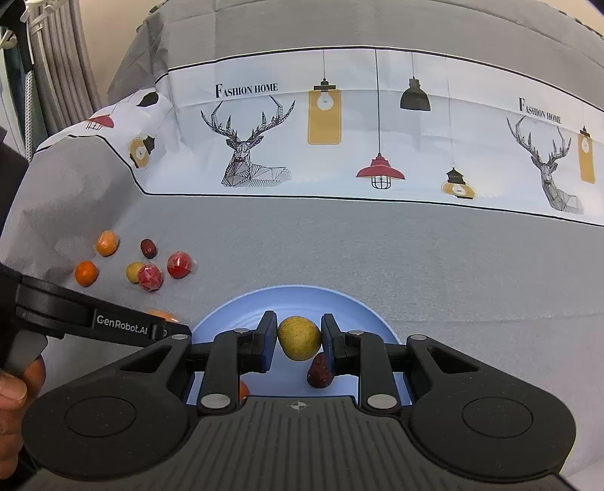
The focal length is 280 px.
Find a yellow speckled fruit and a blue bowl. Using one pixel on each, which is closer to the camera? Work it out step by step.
Yellow speckled fruit: pixel (298, 334), depth ≈ 12.8 cm
Blue bowl: pixel (286, 377), depth ≈ 22.6 cm
Depths: 12.8 < 22.6
Closer to the camera: yellow speckled fruit
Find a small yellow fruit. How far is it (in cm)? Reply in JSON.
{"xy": [133, 268], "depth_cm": 31.2}
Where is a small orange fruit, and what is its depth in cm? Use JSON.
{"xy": [87, 273], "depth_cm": 31.6}
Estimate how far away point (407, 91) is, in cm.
41.9
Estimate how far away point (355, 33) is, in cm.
39.6
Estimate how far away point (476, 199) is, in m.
0.389
